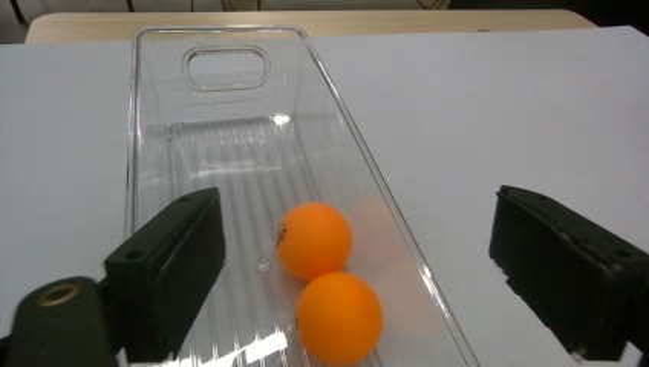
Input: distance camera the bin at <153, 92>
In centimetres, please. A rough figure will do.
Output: About 22 cm
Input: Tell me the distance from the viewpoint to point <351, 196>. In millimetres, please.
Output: About 228 mm
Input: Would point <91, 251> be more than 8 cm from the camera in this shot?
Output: Yes
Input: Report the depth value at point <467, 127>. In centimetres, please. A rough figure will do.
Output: About 30 cm
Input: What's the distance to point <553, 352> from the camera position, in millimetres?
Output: About 183 mm
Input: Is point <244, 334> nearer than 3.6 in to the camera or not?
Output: No
